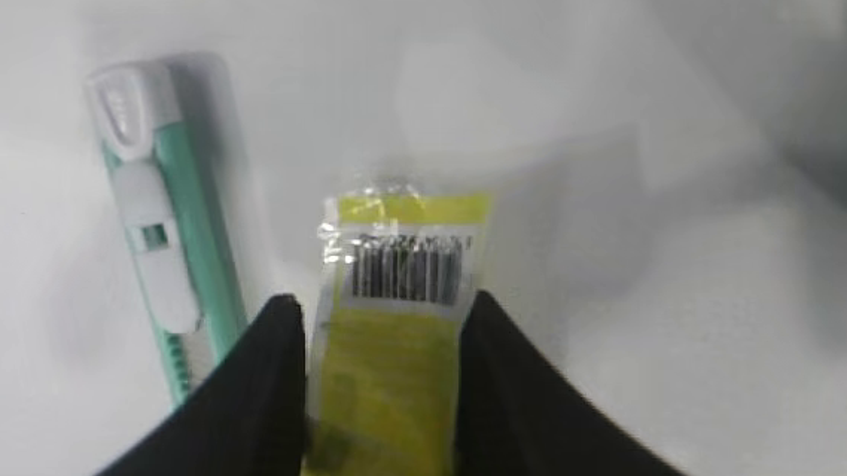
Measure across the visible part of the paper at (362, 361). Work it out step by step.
Actual span ≈ 2.2 cm
Endpoints: (310, 358), (457, 368)
Span in pixels = √((457 − 310)² + (368 − 358)²) = 147 px
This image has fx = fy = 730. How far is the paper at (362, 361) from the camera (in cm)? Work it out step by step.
Distance = focal length × actual span / span in pixels = 730 × 2.2 / 147 = 10.9 cm
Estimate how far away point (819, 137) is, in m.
0.129
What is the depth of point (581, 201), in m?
0.137
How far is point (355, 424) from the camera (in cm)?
10.4
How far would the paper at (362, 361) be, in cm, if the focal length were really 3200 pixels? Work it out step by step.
Distance = focal length × actual span / span in pixels = 3200 × 2.2 / 147 = 47.9 cm
